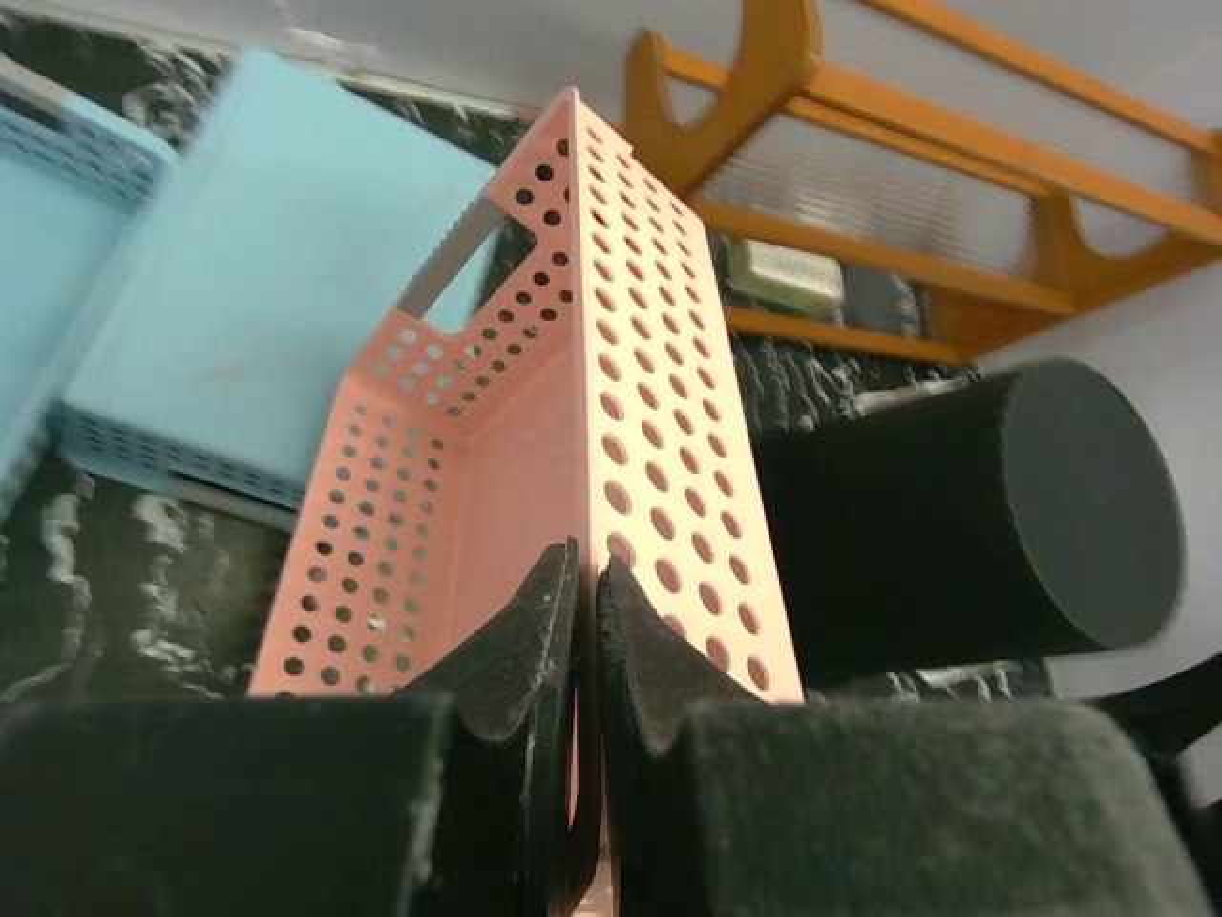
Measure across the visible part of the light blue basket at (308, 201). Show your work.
Physical span ≈ 28.9 cm
Opposite edges: (147, 486), (372, 104)
Apparent span = √((372 − 147)² + (486 − 104)²) = 443 px
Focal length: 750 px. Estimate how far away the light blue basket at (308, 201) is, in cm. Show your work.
Depth = focal length × physical span / apparent span = 750 × 28.9 / 443 = 48.9 cm
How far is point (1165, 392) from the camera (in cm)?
75.6
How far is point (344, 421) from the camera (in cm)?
32.5
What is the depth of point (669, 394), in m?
0.187
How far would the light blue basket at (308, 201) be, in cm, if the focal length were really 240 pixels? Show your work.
Depth = focal length × physical span / apparent span = 240 × 28.9 / 443 = 15.7 cm
